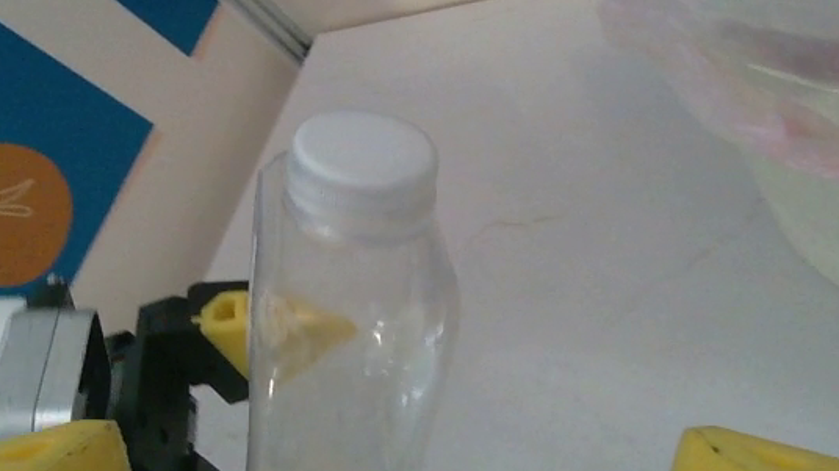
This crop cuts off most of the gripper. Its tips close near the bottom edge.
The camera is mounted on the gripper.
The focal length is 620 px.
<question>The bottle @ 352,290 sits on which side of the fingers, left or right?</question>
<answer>Left, no doubt.</answer>
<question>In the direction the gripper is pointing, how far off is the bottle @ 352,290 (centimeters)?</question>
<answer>Looks like 6.9 cm.</answer>
